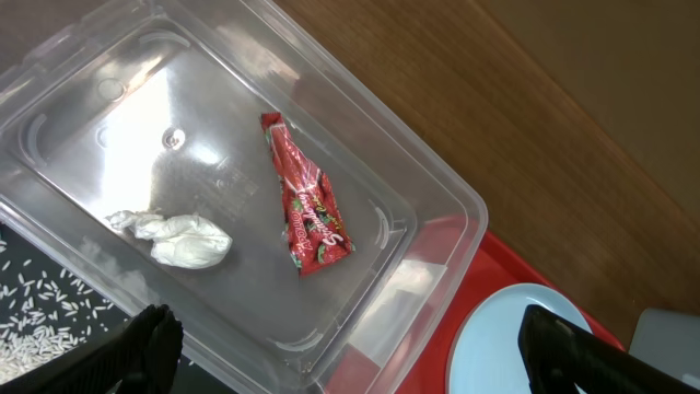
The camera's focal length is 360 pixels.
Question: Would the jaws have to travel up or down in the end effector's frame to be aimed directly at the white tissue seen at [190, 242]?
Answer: down

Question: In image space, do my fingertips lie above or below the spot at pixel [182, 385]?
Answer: above

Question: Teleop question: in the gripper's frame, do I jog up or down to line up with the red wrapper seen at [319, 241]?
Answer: down

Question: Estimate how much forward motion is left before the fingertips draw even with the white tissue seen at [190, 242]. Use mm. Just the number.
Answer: 137

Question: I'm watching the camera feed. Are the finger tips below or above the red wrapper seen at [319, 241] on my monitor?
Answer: below

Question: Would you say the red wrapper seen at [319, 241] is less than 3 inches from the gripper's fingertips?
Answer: nope

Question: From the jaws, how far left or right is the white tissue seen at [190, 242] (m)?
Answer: 0.111 to the left

